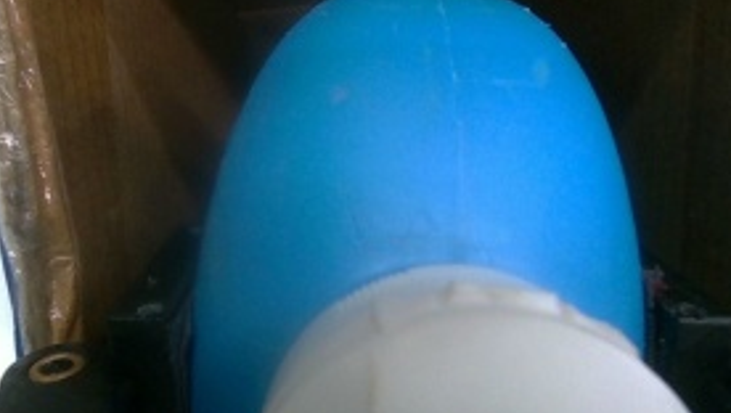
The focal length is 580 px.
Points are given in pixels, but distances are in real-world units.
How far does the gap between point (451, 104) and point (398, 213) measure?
0.016 metres

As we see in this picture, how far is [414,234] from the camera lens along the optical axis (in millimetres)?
68

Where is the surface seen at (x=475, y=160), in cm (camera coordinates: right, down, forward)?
(1.3, -0.6, 7.1)

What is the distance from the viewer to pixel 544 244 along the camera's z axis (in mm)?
71

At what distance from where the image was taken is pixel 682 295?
80mm

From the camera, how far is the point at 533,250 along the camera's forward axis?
0.231 feet

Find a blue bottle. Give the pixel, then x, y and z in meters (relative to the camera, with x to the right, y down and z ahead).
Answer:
(425, 165), at (0.007, -0.005, 0.069)

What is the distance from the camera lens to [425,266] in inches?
2.65

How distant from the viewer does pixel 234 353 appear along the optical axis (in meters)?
0.072

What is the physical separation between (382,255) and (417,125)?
1.7 cm

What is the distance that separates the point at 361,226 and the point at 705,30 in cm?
6.8

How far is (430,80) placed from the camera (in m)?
0.073

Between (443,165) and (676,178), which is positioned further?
(676,178)

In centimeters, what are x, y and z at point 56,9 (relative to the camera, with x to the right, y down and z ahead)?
(-3.4, -2.2, 6.2)

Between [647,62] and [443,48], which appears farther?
[647,62]

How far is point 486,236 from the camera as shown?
6.9cm

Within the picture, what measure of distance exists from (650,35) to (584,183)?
52 millimetres
